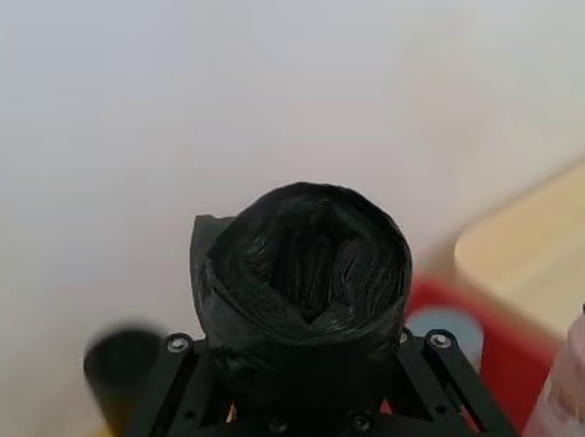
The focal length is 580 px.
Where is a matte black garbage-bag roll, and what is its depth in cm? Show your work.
Pixel: (302, 273)
Edge pixels: (301, 182), (301, 410)
Apparent size = 410 - 182 = 228 px
Real size ≈ 5.2 cm
Distance from the camera = focal length × real size / apparent size = 580 × 5.2 / 228 = 13.2 cm
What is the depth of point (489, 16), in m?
0.395
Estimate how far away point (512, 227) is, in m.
0.490
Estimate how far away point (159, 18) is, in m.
0.261
